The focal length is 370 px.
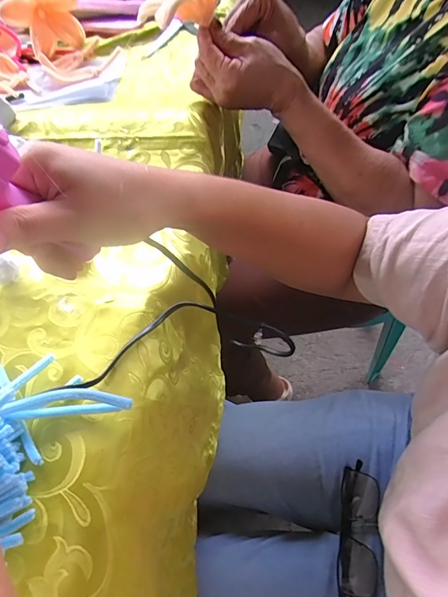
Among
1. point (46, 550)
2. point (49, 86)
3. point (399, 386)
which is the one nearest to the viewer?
point (46, 550)

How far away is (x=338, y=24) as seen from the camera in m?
0.647

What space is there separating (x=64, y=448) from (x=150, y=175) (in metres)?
0.193

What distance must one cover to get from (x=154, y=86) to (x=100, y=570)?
0.557 metres

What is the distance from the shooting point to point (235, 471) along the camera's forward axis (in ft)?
1.480

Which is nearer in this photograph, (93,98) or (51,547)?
(51,547)

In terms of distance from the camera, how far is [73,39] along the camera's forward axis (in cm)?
61.1

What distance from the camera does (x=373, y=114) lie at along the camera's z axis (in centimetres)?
52.2

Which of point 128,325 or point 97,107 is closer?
point 128,325

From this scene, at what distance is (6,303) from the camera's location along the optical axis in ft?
1.020

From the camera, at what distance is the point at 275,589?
385 mm

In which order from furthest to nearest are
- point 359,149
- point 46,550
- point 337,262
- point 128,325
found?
point 359,149 → point 337,262 → point 128,325 → point 46,550

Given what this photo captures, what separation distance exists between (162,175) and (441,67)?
42.4 cm

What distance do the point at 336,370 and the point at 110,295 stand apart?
0.932 meters

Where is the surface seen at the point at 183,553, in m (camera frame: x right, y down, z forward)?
(-0.043, 0.268, 0.360)

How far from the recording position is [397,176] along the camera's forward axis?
477mm

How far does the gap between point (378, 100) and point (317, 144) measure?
0.116 metres

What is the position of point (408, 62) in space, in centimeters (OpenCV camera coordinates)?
(21.8, -28.3, 50.2)

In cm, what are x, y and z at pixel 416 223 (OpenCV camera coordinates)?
(14.2, -5.4, 29.9)

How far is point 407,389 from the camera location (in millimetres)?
1061

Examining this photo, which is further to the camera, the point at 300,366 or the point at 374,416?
the point at 300,366

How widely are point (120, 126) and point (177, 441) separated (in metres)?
0.377

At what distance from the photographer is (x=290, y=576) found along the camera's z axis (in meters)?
0.394
